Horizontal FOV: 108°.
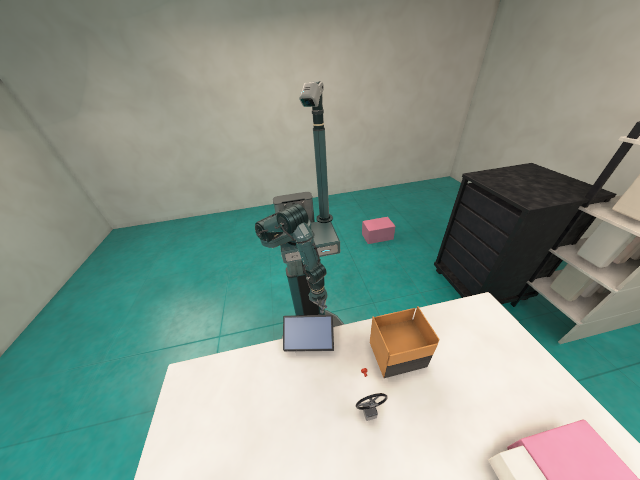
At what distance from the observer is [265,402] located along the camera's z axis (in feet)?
3.394

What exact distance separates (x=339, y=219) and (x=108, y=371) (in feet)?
9.798

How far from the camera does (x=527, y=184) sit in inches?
67.47

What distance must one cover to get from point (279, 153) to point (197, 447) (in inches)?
136.04

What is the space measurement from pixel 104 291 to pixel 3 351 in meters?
0.825

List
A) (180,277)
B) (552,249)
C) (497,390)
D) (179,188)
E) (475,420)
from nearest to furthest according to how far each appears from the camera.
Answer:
(475,420), (497,390), (552,249), (180,277), (179,188)

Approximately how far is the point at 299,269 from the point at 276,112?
107.78 inches

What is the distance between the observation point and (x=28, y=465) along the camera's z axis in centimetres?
152.5

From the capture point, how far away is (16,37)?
7.902 ft

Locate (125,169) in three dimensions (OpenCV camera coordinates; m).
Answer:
(-2.767, -1.003, 3.324)

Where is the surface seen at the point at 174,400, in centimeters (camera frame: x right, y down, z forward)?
(-66.3, 73.2, 106.5)

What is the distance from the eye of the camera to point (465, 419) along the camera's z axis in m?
0.940

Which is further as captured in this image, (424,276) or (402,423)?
(424,276)

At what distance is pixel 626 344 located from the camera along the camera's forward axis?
186.4 centimetres

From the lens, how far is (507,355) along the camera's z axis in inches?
44.13

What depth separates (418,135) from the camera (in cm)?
389.6

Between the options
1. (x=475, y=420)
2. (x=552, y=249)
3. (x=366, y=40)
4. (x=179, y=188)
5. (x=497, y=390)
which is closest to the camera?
(x=475, y=420)

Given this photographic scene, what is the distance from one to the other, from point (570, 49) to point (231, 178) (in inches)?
170.38

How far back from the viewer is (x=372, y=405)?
883 mm

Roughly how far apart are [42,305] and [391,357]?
12.222 feet

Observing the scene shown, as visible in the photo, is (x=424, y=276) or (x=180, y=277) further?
(x=180, y=277)

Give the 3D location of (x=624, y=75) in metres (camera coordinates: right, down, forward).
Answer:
(2.744, -1.483, 2.106)

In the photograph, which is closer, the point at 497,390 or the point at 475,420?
the point at 475,420
